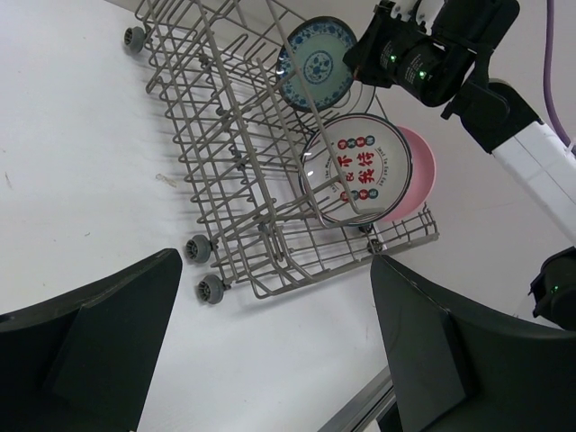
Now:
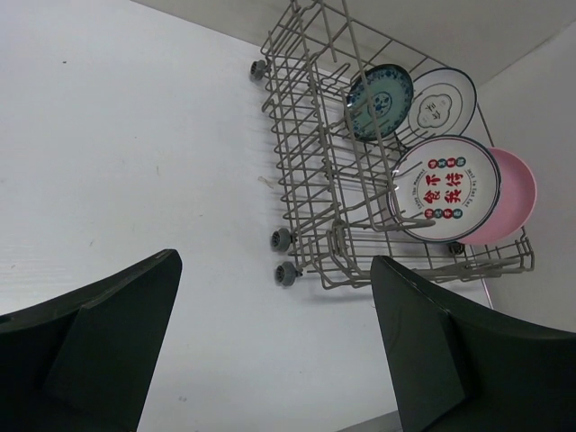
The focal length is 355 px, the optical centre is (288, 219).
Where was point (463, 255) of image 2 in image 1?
[373, 232]
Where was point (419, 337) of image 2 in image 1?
on the gripper
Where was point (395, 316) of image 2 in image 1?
on the gripper
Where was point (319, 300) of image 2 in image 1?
[250, 310]
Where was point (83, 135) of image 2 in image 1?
out of view
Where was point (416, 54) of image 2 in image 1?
hidden
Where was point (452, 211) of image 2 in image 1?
[367, 192]
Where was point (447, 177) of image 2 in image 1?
[359, 157]
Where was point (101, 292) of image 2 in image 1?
on the gripper
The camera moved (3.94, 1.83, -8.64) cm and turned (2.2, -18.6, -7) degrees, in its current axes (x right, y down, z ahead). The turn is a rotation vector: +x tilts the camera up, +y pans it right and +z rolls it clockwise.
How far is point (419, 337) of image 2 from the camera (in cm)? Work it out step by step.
Match in image 1: it moves with the camera, so can't triangulate
Depth by eye: about 9.4 cm
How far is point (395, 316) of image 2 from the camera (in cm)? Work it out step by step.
Match in image 1: it moves with the camera, so can't triangulate
Depth by eye: about 11.5 cm
